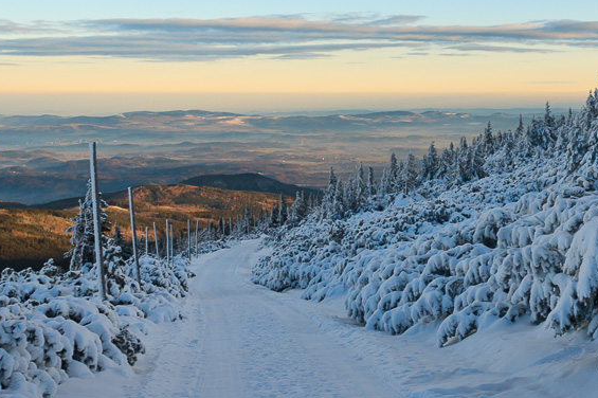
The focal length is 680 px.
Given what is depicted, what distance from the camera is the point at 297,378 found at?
1343cm

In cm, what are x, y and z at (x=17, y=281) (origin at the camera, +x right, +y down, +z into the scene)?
(-724, 210, 2034)

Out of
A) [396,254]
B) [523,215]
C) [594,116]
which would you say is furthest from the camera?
[594,116]

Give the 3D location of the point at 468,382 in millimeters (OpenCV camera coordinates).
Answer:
(3047, 3279, 12094)

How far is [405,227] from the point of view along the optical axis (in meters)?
33.3

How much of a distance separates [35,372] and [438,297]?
10.1m

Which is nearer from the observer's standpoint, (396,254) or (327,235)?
(396,254)

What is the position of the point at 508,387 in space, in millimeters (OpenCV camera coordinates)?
(3591, 3236, 11448)

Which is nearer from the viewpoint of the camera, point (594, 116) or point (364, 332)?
point (364, 332)

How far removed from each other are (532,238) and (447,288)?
500 cm

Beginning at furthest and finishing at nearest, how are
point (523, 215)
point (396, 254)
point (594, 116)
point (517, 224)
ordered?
point (594, 116)
point (396, 254)
point (523, 215)
point (517, 224)

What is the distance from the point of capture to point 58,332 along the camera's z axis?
41.1ft

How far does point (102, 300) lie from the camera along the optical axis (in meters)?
19.8

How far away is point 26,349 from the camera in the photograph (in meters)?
11.6

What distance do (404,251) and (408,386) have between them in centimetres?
1225

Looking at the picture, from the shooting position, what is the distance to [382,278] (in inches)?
890

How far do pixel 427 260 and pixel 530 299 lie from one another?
8.67m

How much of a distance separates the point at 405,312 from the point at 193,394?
7.74 m

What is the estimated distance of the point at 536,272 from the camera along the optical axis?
13.0 metres

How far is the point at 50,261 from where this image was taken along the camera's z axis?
21.4 meters

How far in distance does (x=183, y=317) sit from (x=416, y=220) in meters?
12.8

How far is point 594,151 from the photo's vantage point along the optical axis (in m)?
35.5

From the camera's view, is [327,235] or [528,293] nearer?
[528,293]
